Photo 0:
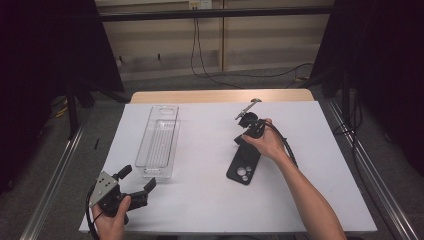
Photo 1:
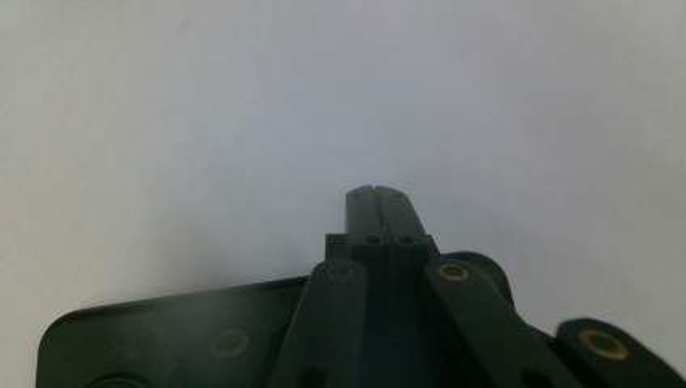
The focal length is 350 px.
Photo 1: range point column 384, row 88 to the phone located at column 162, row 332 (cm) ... 11.5
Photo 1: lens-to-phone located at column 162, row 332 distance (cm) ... 8.9
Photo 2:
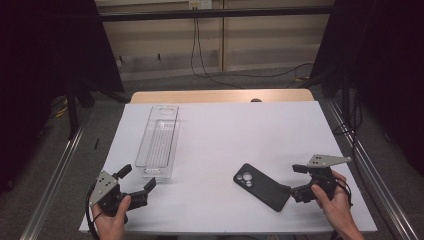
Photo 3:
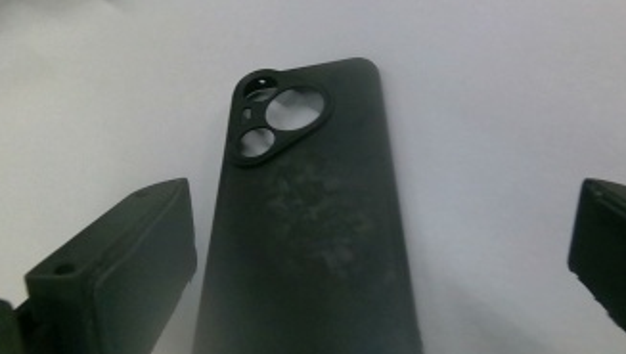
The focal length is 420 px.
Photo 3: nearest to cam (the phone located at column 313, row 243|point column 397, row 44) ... phone located at column 313, row 243
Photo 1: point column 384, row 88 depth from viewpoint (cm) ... 14.4
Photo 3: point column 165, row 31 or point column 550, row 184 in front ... point column 550, row 184
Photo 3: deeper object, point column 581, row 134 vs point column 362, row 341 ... point column 581, row 134
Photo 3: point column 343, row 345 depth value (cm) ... 13.7
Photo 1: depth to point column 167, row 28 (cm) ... 16.5
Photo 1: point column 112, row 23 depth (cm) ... 17.0
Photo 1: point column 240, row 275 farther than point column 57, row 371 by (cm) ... 4.3
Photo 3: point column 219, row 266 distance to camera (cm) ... 16.6
